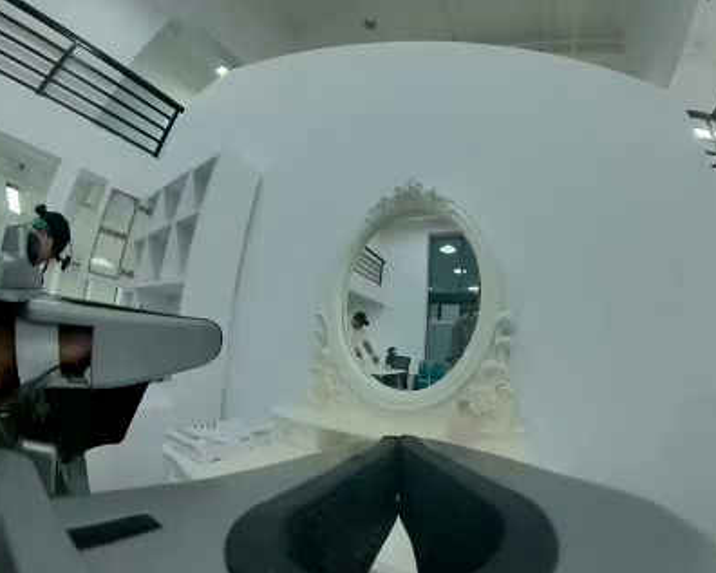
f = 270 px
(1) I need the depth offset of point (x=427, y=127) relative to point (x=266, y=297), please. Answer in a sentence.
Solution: My estimate is -20.5 centimeters.
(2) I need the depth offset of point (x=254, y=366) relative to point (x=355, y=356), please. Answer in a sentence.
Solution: My estimate is 22.4 centimeters.
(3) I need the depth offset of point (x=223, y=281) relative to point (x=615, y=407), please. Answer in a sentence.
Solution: My estimate is 74.4 centimeters.
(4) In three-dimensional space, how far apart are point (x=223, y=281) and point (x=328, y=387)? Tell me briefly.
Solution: Straight line: 71.0 centimeters.
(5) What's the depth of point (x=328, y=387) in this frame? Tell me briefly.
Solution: Somewhere near 84.1 centimeters.
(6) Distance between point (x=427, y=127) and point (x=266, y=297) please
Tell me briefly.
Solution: Estimated: 91.2 centimeters.
